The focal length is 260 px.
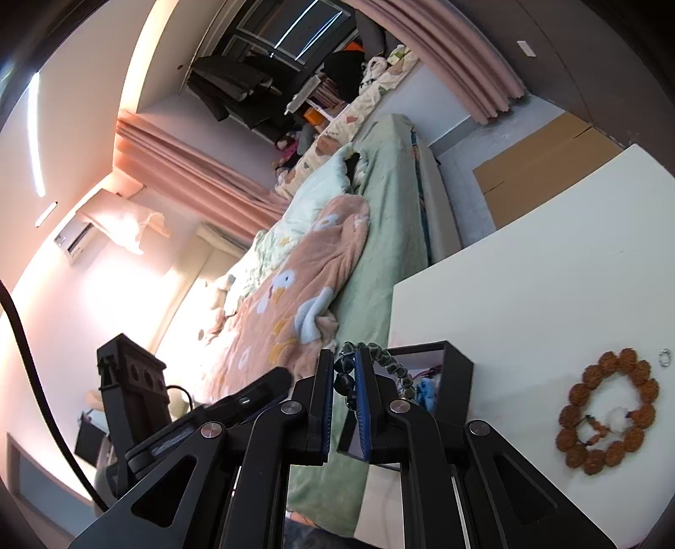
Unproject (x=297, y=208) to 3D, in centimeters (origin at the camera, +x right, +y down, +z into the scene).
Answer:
(-17.4, -32.5, 99.1)

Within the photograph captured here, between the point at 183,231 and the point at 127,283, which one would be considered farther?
the point at 183,231

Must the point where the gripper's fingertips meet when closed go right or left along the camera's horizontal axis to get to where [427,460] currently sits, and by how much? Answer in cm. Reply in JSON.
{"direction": "right", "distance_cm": 2.0}

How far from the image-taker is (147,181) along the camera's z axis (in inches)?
73.22

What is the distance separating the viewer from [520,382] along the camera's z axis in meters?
0.175

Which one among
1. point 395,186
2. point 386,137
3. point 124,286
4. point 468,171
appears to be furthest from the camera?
point 124,286

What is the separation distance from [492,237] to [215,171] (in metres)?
2.177

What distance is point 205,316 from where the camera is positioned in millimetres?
1531

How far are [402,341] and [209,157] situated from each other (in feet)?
7.083

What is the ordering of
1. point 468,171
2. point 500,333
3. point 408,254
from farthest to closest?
point 468,171 → point 408,254 → point 500,333

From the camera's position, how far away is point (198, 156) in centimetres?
169.2

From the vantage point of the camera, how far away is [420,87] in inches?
45.58

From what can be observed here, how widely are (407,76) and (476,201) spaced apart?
90.8 cm

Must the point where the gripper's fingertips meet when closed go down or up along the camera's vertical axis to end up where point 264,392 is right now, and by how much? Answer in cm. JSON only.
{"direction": "down", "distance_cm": 2.8}

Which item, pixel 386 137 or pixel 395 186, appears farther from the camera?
pixel 386 137

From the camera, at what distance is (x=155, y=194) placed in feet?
6.897

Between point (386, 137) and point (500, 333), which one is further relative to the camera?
point (386, 137)

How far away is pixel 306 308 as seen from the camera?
0.493m

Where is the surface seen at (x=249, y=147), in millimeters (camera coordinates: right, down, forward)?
(-886, -1385, 2138)

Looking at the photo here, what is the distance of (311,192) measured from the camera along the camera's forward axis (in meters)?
0.916

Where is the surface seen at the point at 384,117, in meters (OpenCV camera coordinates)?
(0.258, -1.037, 1.293)

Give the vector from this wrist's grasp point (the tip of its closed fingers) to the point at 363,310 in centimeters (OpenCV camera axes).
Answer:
(3.7, -0.3, 32.0)

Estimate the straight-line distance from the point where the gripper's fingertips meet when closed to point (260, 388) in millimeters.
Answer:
62

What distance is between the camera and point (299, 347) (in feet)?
1.525

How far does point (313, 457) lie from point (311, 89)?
1925mm

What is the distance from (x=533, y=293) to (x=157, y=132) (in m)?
2.543

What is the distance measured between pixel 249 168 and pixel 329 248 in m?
1.857
